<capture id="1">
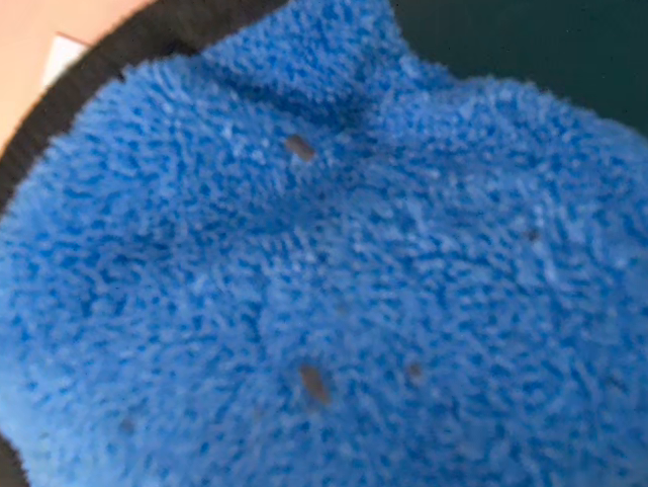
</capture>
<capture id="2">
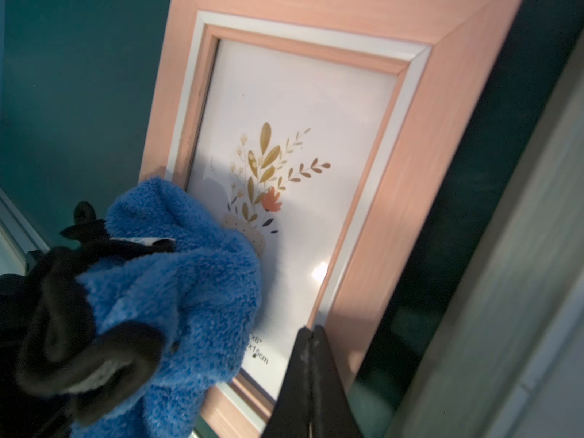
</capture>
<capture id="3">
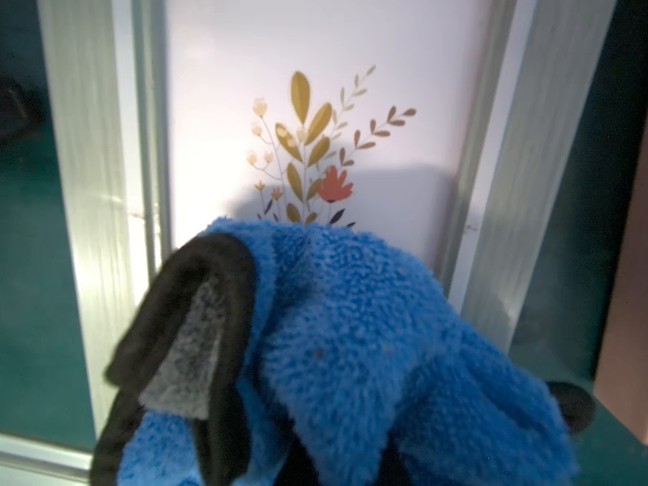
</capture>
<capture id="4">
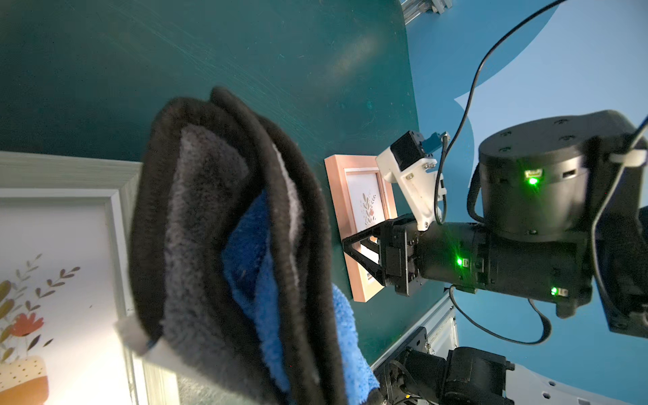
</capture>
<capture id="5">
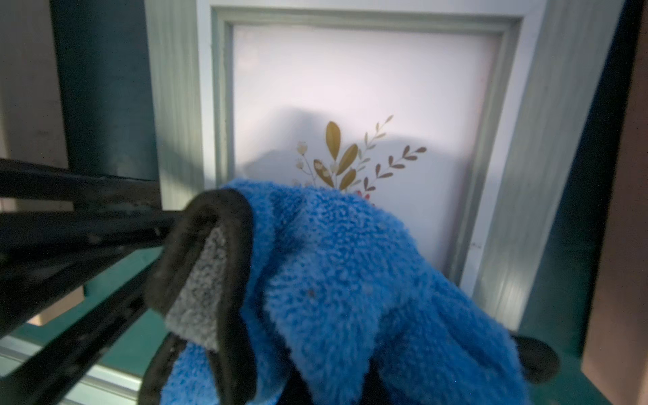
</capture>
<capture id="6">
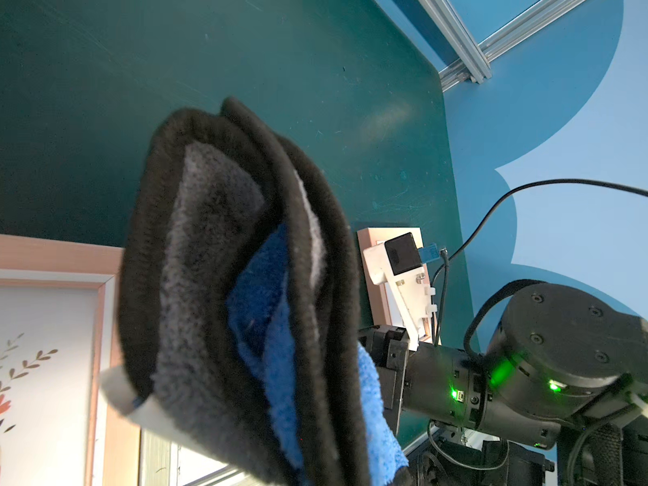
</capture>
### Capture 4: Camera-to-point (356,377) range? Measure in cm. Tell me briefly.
In camera coordinates, point (356,377) has a depth of 6.5 cm.

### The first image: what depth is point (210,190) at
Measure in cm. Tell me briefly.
The range from the camera to point (210,190) is 8.8 cm.

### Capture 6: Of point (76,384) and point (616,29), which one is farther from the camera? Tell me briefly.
Of point (616,29) and point (76,384), the one with the larger depth is point (616,29).

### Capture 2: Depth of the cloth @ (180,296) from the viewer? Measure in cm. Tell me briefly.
Relative to the camera, the cloth @ (180,296) sits at a depth of 8.9 cm.

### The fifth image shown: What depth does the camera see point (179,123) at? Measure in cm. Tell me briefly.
The camera is separated from point (179,123) by 10.2 cm.

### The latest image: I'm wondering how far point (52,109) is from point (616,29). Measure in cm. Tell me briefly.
The straight-line distance between point (616,29) and point (52,109) is 78.3 cm.

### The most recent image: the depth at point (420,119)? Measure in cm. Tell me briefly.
Seen from the camera, point (420,119) lies at a depth of 53.4 cm.

